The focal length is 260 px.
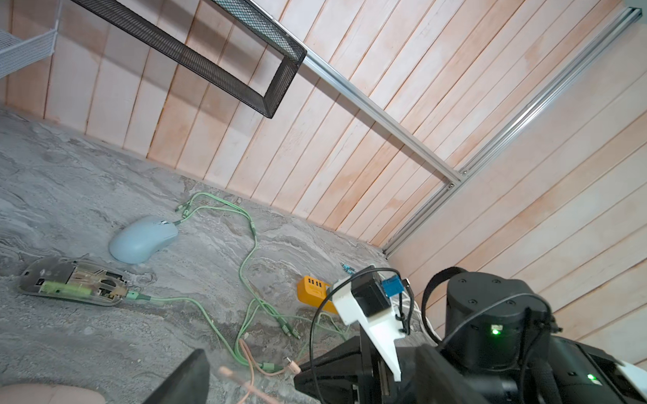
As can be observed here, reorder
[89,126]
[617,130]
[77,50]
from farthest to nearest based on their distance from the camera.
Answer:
[617,130]
[89,126]
[77,50]

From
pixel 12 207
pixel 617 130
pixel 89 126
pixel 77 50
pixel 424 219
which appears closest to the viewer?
pixel 12 207

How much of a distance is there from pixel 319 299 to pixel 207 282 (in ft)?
0.769

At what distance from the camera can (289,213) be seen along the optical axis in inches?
30.68

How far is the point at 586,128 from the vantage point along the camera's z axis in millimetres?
724

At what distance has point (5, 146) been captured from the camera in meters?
0.400

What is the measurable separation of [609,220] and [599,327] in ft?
0.768

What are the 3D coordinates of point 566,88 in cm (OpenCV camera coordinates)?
(69.1, -30.4, 78.2)

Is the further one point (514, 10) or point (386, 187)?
point (386, 187)

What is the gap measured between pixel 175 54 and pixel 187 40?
11.8 cm

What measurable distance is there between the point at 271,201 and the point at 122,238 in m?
0.432

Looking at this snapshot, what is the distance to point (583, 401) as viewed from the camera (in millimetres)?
188

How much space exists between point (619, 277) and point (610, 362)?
569 mm

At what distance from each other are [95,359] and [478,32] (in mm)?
932

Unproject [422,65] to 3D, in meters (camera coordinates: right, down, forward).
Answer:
(0.246, -0.319, 0.671)

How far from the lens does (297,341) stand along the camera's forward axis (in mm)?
480

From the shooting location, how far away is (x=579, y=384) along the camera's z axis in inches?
7.77

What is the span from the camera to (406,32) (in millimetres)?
612

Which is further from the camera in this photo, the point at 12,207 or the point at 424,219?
the point at 424,219

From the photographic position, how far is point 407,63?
657 millimetres

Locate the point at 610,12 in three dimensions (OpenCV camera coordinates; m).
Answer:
(0.745, -0.460, 0.724)

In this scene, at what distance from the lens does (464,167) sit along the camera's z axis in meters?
0.918

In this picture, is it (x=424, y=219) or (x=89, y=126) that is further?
(x=424, y=219)
